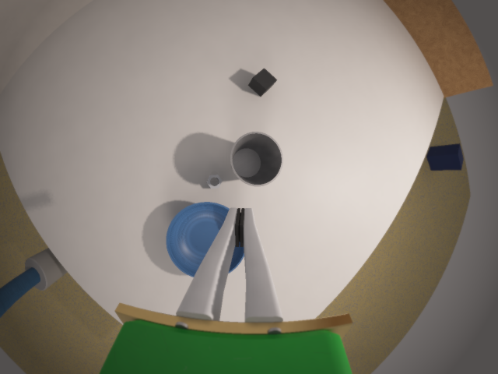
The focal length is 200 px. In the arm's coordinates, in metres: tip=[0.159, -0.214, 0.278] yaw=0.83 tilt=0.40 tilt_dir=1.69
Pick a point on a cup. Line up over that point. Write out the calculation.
Cup: at (256, 159)
Spot straight below the gripper: (215, 196)
Offset right in the image ≈ 0.080 m
Offset up in the image ≈ 0.075 m
Image right, in the arm's axes = (cos(yaw), sin(yaw)) = (cos(0.83), sin(0.83)) = (0.675, 0.738)
Image up, in the arm's axes = (-sin(yaw), cos(yaw)) = (-0.738, 0.675)
Move = offset right * image right + offset up * image up = 0.080 * (0.675, 0.738) + 0.075 * (-0.738, 0.675) = (-0.001, 0.110) m
New position = tip + move = (0.159, -0.214) + (-0.001, 0.110) = (0.158, -0.104) m
Length of the move = sqrt((-0.001)^2 + 0.110^2) = 0.110 m
Lined up before moving (within 0.02 m)? 0.110 >= 0.02, so no
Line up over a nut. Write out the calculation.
Nut: at (219, 180)
Spot straight below the gripper: (215, 196)
Offset right in the image ≈ 0.005 m
Offset up in the image ≈ 0.032 m
Image right, in the arm's axes = (cos(yaw), sin(yaw)) = (cos(0.83), sin(0.83)) = (0.675, 0.738)
Image up, in the arm's axes = (-sin(yaw), cos(yaw)) = (-0.738, 0.675)
Move = offset right * image right + offset up * image up = 0.005 * (0.675, 0.738) + 0.032 * (-0.738, 0.675) = (-0.020, 0.025) m
New position = tip + move = (0.159, -0.214) + (-0.020, 0.025) = (0.139, -0.189) m
Length of the move = sqrt((-0.020)^2 + 0.025^2) = 0.032 m
Lined up before moving (within 0.02 m)? 0.032 >= 0.02, so no
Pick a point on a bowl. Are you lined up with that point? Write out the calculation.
Bowl: at (197, 236)
Spot straight below the gripper: (215, 196)
Offset right in the image ≈ -0.039 m
Offset up in the image ≈ -0.078 m
Image right, in the arm's axes = (cos(yaw), sin(yaw)) = (cos(0.83), sin(0.83)) = (0.675, 0.738)
Image up, in the arm's axes = (-sin(yaw), cos(yaw)) = (-0.738, 0.675)
Move = offset right * image right + offset up * image up = -0.039 * (0.675, 0.738) + (-0.078) * (-0.738, 0.675) = (0.031, -0.081) m
New position = tip + move = (0.159, -0.214) + (0.031, -0.081) = (0.190, -0.295) m
Length of the move = sqrt(0.031^2 + (-0.081)^2) = 0.087 m
Lined up (within 0.02 m)? 0.087 >= 0.02, so no
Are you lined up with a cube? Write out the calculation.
Cube: at (262, 82)
Spot straight below the gripper: (215, 196)
Offset right in the image ≈ 0.084 m
Offset up in the image ≈ 0.231 m
Image right, in the arm's axes = (cos(yaw), sin(yaw)) = (cos(0.83), sin(0.83)) = (0.675, 0.738)
Image up, in the arm's axes = (-sin(yaw), cos(yaw)) = (-0.738, 0.675)
Move = offset right * image right + offset up * image up = 0.084 * (0.675, 0.738) + 0.231 * (-0.738, 0.675) = (-0.114, 0.218) m
New position = tip + move = (0.159, -0.214) + (-0.114, 0.218) = (0.045, 0.004) m
Length of the move = sqrt((-0.114)^2 + 0.218^2) = 0.246 m
Lined up (within 0.02 m)? 0.246 >= 0.02, so no
